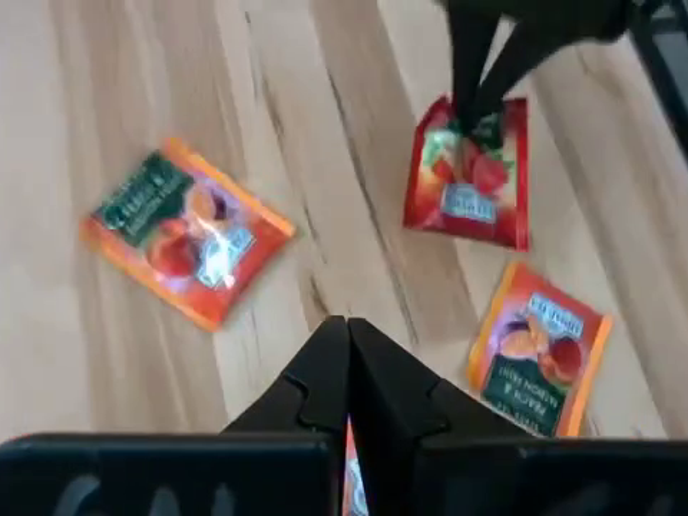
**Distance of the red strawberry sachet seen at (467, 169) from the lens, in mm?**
217 millimetres

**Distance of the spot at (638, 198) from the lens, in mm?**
298 millimetres

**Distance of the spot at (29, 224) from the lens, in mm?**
196 millimetres

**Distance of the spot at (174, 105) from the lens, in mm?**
231 millimetres

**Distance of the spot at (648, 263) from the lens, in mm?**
286 millimetres

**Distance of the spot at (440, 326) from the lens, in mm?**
238 millimetres

